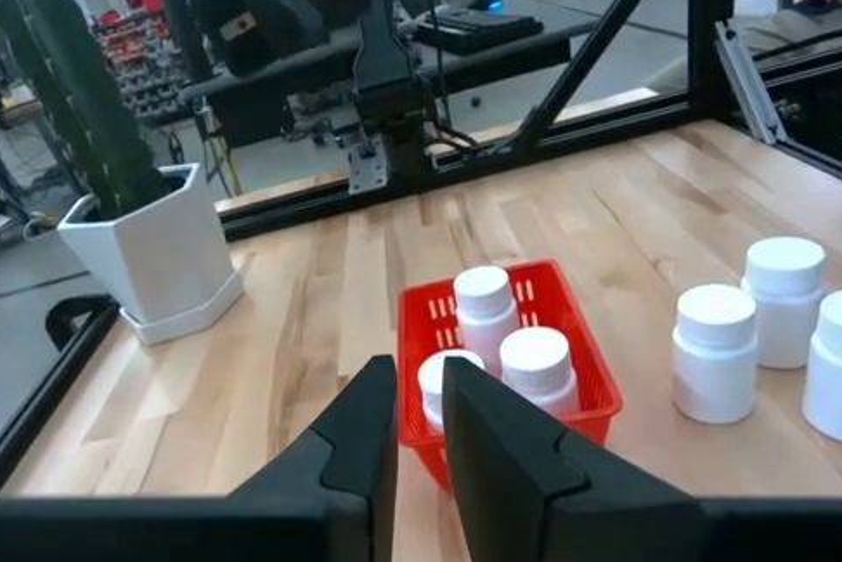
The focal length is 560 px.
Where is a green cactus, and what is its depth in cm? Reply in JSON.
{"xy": [38, 16], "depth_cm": 45.6}
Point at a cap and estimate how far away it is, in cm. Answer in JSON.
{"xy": [716, 306], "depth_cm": 29.2}
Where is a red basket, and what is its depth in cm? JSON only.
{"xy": [546, 302], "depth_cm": 39.1}
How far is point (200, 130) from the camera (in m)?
1.116
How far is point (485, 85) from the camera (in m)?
0.985
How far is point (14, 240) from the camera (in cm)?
386.3
